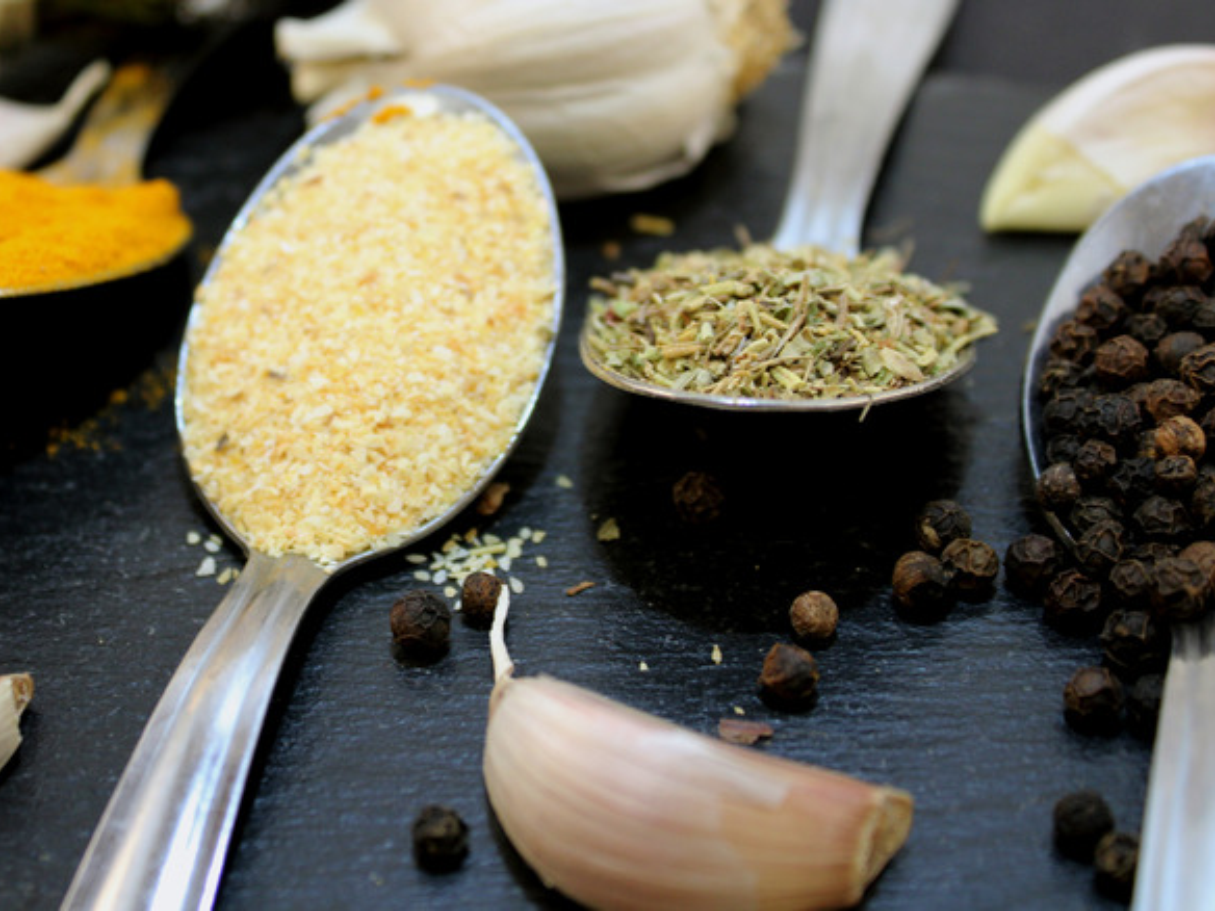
Checking: how far is the dried mixed herbs from my camera right now in millimetres? Answer in JSON.
=> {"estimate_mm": 152}
Give me the depth of the surface at (x=1195, y=444). I need it in millimetres. Answer in JSON.
=> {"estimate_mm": 143}
What depth does the camera see the surface at (x=408, y=302) at in millimetres? Answer in JSON.
=> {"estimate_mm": 160}
